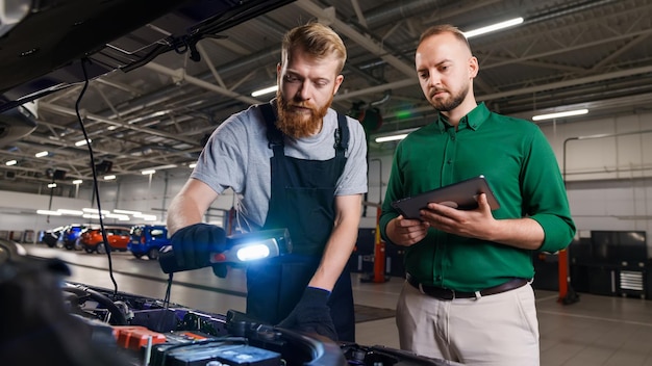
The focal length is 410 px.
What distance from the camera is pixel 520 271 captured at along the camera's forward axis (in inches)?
49.6

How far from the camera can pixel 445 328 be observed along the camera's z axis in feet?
4.17

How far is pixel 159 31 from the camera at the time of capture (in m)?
0.98

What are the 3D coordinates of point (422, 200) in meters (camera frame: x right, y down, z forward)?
(0.28, 0.05, 1.19)

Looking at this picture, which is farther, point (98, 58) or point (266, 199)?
point (266, 199)

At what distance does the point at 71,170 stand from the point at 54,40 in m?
26.6

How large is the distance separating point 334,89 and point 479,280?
75 centimetres

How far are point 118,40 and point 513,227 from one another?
46.0 inches

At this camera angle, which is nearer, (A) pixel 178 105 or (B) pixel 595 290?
(B) pixel 595 290

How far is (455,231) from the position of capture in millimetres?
1198

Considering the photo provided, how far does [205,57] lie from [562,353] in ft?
24.4

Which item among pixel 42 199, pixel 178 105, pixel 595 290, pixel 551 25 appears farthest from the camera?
pixel 42 199

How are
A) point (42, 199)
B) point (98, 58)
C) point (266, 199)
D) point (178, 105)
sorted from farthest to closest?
point (42, 199), point (178, 105), point (266, 199), point (98, 58)

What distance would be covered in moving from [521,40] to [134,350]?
886 cm

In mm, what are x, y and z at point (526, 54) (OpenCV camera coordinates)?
(4055, -2602, 8336)

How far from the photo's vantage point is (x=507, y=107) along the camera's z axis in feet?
37.6

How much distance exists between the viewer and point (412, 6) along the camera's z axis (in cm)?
640

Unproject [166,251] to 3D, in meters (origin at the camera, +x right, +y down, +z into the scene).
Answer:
(-0.40, 0.17, 1.02)

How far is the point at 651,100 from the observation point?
9500 millimetres

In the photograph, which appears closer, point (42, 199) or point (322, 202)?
point (322, 202)

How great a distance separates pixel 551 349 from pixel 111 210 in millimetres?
27534

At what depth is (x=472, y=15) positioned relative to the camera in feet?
24.3

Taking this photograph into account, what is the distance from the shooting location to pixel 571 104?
33.6 ft
